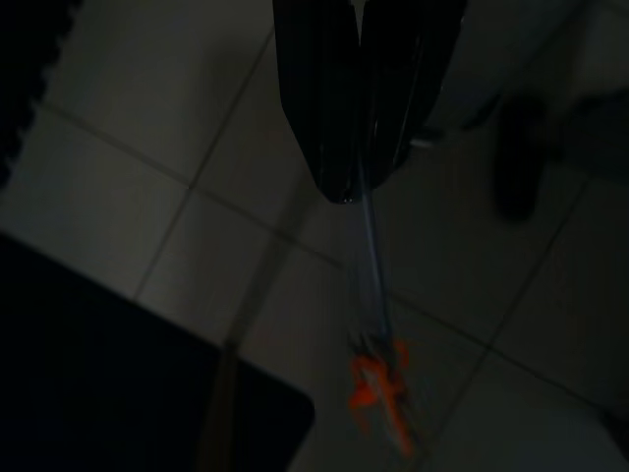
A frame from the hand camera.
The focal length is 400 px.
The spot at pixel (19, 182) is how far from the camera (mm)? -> 744 millimeters.
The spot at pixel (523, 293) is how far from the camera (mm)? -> 700 millimeters.
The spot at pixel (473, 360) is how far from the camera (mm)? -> 692 millimeters.
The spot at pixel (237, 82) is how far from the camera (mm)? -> 747 millimeters.
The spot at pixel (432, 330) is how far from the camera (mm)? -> 698 millimeters.
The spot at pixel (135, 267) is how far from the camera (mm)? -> 715 millimeters.
